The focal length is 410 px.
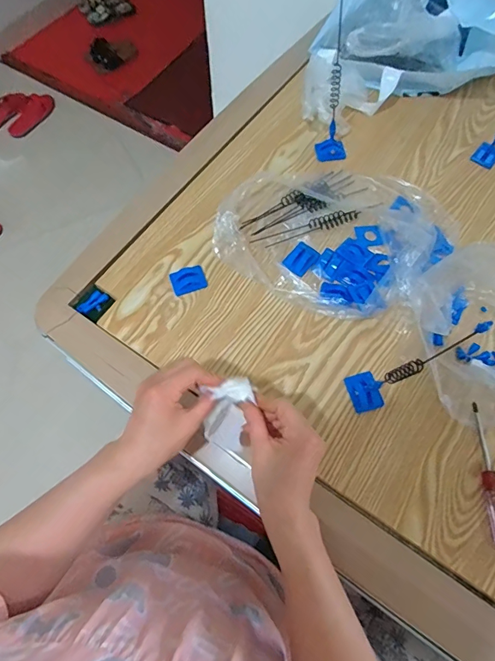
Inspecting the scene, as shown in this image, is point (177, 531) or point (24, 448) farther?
point (24, 448)

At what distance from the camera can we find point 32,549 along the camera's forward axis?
36.1cm

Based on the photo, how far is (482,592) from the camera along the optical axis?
408 millimetres

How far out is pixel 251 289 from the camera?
53.7 cm

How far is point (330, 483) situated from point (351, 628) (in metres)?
0.131

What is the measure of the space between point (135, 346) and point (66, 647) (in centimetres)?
30.7

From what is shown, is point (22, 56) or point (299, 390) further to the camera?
point (22, 56)

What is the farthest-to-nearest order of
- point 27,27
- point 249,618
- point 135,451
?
1. point 27,27
2. point 249,618
3. point 135,451

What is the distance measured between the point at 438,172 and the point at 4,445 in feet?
4.746

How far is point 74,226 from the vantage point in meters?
1.850

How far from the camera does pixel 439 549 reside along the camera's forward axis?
16.52 inches

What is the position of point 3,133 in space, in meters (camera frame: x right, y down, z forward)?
(-1.099, -0.883, 1.844)

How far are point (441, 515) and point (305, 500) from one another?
0.165 m

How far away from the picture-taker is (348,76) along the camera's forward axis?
0.659 meters

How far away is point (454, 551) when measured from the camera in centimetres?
41.8

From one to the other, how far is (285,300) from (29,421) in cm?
119.6

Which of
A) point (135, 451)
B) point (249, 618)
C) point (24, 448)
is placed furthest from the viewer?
point (24, 448)

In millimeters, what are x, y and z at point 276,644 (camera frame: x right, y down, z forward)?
(28, 308, 403)

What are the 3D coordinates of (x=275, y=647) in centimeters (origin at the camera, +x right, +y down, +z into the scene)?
(2.7, 30.7, 39.8)

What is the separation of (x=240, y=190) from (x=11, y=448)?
4.111 feet

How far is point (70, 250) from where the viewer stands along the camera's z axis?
6.068 ft

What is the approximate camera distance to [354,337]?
0.515m

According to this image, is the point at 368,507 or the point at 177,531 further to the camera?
the point at 177,531
